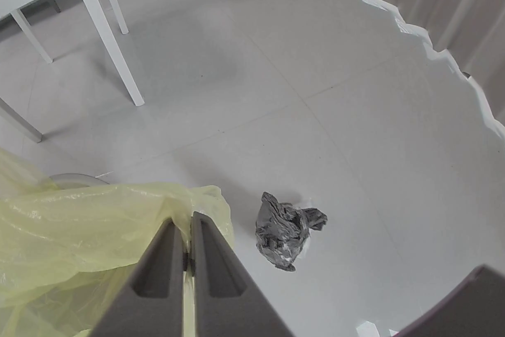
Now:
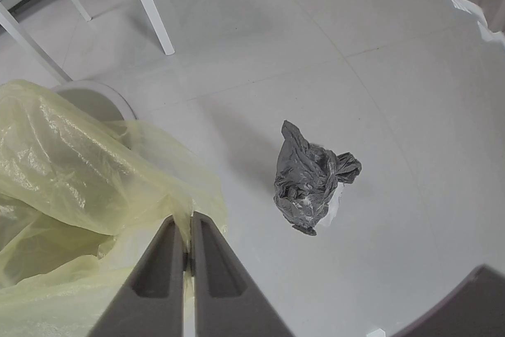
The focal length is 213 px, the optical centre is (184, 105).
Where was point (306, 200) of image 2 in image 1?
[284, 247]
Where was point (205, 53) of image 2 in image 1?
[174, 103]
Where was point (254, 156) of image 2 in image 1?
[232, 204]
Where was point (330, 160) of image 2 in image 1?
[302, 218]
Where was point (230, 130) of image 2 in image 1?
[207, 181]
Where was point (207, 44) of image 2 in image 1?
[175, 94]
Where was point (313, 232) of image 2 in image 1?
[293, 268]
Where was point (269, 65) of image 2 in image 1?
[236, 114]
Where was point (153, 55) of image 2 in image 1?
[122, 106]
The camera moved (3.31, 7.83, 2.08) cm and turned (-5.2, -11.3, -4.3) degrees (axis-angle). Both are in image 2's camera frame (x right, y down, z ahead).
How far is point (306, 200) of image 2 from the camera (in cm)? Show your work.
In image 1: (284, 247)
Lens distortion: too large to triangulate
Depth by eye ≈ 21.4 cm
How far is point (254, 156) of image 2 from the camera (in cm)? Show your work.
In image 1: (232, 204)
Lens distortion: too large to triangulate
Depth by eye ≈ 36.5 cm
